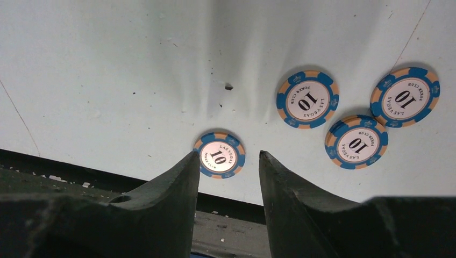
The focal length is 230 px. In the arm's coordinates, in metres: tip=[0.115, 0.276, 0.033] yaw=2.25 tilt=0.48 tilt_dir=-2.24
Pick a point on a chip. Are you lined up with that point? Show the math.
Chip: at (404, 98)
Going straight down, the gripper lands at: (232, 141)
Error right in the picture ~ 0.109 m
Error up in the picture ~ 0.035 m
Picture right, in the arm's axes = (cos(yaw), sin(yaw)) = (cos(2.25), sin(2.25)) = (-0.628, 0.778)
Picture up, in the arm's axes = (-sin(yaw), cos(yaw)) = (-0.778, -0.628)
Move = error right * picture right + error up * picture up = 0.109 * (-0.628, 0.778) + 0.035 * (-0.778, -0.628) = (-0.096, 0.063) m
Target = tip + move = (0.115, 0.276) + (-0.096, 0.063) = (0.019, 0.339) m
Distance to move = sqrt((-0.096)**2 + 0.063**2) = 0.115 m
Lined up (within 0.02 m)? 0.115 >= 0.02, so no
